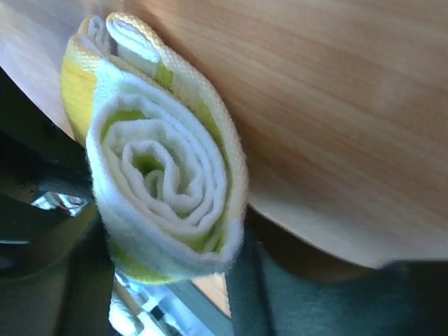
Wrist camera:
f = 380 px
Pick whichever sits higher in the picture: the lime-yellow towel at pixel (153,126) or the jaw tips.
the lime-yellow towel at pixel (153,126)
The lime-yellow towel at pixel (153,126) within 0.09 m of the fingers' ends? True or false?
true
